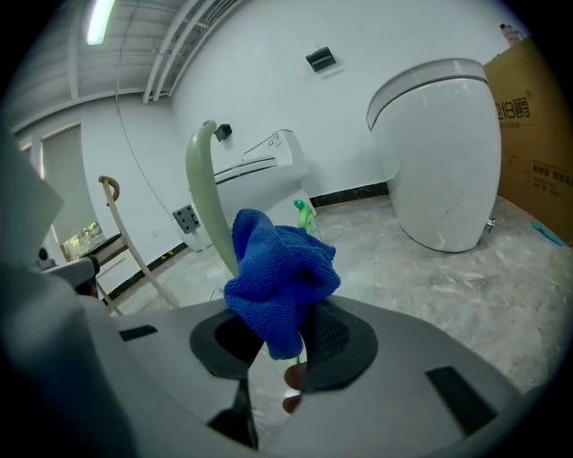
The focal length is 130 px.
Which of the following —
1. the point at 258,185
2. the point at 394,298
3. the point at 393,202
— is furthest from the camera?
the point at 393,202

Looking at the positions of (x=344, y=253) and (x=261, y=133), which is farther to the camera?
(x=261, y=133)

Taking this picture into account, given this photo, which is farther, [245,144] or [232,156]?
[232,156]

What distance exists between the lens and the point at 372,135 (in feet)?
1.842

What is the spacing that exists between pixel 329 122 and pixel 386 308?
107.8cm

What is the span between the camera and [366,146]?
2.496ft

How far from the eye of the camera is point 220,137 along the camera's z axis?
46.41 inches

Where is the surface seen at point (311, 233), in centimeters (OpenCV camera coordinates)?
(8.9, 2.7, 50.8)

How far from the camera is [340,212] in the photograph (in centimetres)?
86.2

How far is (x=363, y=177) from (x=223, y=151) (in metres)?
1.475

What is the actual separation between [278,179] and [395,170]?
486 millimetres

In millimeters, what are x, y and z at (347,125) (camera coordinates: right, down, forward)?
(408, -690, 750)

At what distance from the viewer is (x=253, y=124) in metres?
1.052

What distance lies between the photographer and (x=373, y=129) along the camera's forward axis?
461 millimetres

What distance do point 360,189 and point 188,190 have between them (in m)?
2.315

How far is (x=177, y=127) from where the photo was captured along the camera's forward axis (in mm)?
1548

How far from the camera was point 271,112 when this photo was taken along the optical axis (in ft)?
3.046
